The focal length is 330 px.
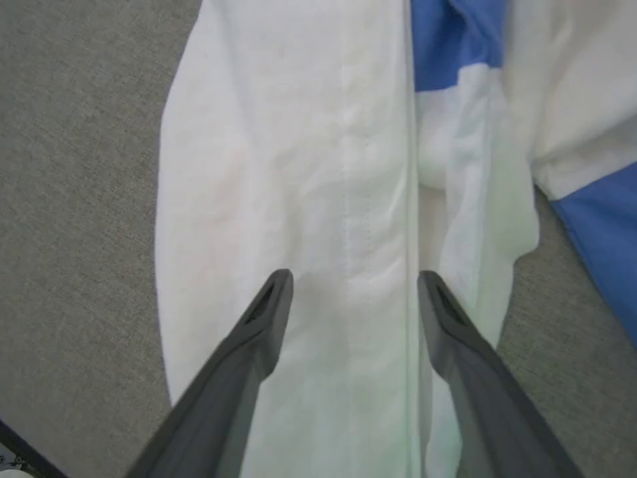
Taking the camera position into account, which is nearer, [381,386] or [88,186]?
[381,386]

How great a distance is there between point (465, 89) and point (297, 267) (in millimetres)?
84

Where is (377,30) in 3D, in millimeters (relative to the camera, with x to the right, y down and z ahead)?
(20, -73, 112)

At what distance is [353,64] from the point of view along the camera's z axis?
4.50 inches

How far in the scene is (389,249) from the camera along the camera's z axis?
11.3 centimetres

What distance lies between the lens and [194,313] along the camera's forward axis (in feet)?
0.435

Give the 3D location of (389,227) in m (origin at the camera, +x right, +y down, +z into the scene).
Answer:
(0.024, -0.004, 0.113)

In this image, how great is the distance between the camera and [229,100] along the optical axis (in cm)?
13.3

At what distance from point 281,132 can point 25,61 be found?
150mm

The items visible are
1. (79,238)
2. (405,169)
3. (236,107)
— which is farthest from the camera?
(79,238)

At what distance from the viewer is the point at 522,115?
109 millimetres

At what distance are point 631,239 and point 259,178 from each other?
5.70 inches

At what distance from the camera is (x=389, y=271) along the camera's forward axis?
0.112m

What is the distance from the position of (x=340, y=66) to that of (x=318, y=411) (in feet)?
0.412

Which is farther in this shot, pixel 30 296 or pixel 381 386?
pixel 30 296

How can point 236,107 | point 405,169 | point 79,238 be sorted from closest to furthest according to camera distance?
point 405,169, point 236,107, point 79,238

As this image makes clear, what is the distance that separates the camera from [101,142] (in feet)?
0.515

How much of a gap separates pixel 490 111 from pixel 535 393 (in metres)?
0.105

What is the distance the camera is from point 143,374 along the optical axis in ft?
0.467

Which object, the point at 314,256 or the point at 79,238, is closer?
the point at 314,256

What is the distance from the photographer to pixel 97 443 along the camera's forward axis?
0.144 metres

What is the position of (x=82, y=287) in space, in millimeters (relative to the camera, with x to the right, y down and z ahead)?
(-102, 21, 151)
